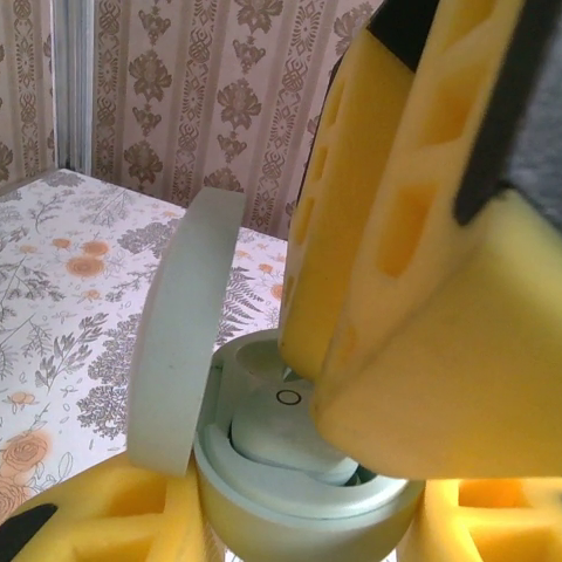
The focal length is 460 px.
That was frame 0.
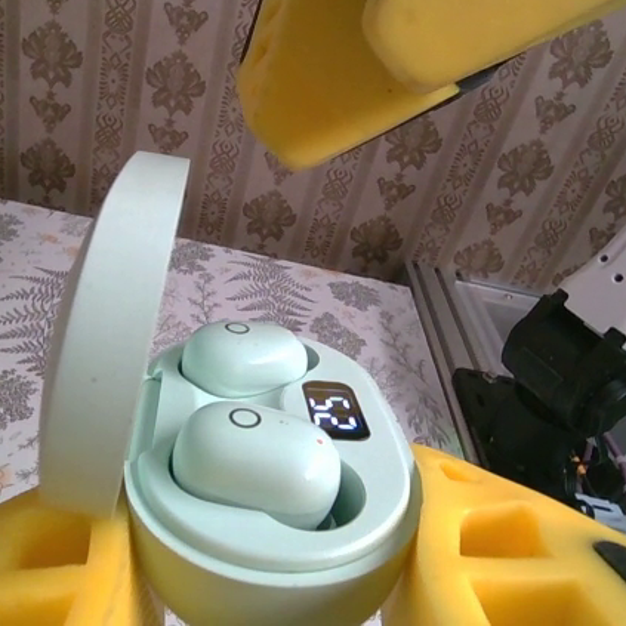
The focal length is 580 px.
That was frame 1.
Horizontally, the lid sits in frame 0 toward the left.
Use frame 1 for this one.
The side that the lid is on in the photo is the left.
